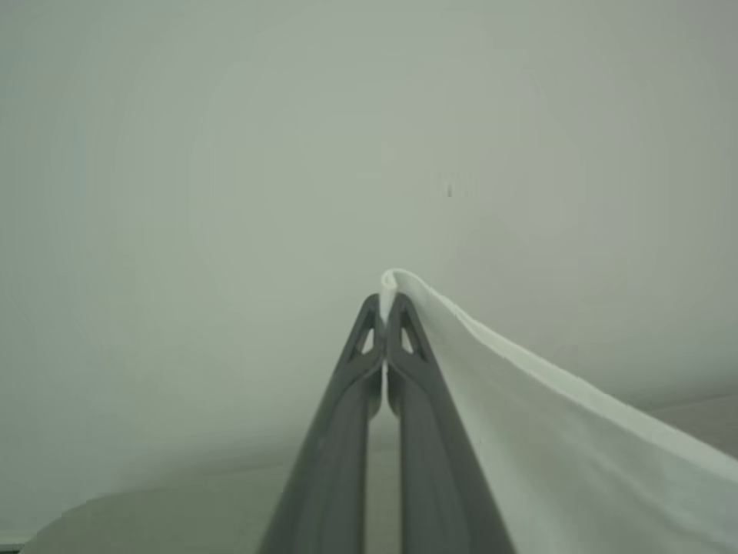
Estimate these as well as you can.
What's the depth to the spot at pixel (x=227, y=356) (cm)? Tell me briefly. Looking through the camera, the spot at pixel (x=227, y=356) is about 47.7 centimeters away.
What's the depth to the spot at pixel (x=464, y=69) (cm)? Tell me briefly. Looking through the camera, the spot at pixel (x=464, y=69) is about 35.8 centimeters away.
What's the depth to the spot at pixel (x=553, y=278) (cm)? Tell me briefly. Looking through the camera, the spot at pixel (x=553, y=278) is about 45.4 centimeters away.
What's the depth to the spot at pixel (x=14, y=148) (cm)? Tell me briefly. Looking through the camera, the spot at pixel (x=14, y=148) is about 36.9 centimeters away.
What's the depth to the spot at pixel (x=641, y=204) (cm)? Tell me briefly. Looking through the camera, the spot at pixel (x=641, y=204) is about 42.0 centimeters away.
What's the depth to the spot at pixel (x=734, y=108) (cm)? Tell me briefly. Looking through the camera, the spot at pixel (x=734, y=108) is about 38.3 centimeters away.
